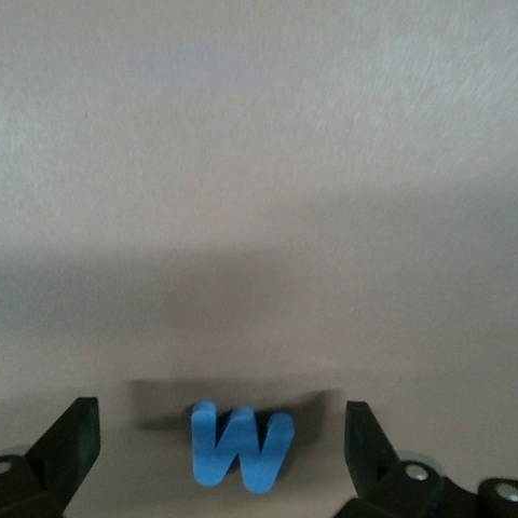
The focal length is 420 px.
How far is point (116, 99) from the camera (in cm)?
13.7
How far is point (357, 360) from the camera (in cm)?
15.3
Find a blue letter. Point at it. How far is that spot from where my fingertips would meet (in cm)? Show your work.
Where the fingertips would meet: pixel (223, 421), depth ≈ 16.4 cm
Blue letter: pixel (214, 458), depth ≈ 15.2 cm
Forward = object depth - fingertip depth = 15.2 - 16.4 = -1.2 cm
Right of the fingertips ≈ -0.3 cm
Down from the fingertips ≈ 0.9 cm
Distance = √(forward² + right² + down²) = √((-1.2)² + (-0.3)² + 0.9²) = 1.5 cm
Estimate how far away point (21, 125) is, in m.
0.14
